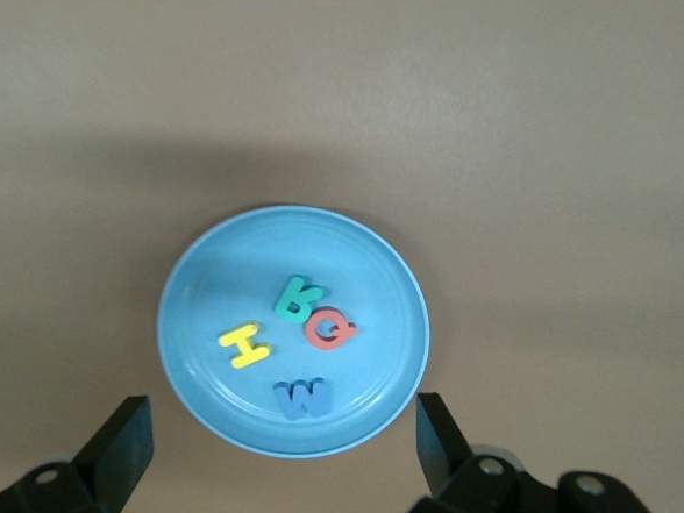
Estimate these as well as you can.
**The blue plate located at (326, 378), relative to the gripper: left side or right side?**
right

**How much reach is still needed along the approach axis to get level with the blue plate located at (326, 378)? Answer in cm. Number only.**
18.1

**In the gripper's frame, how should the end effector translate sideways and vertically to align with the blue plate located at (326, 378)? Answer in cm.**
right by 2.2, down by 7.4

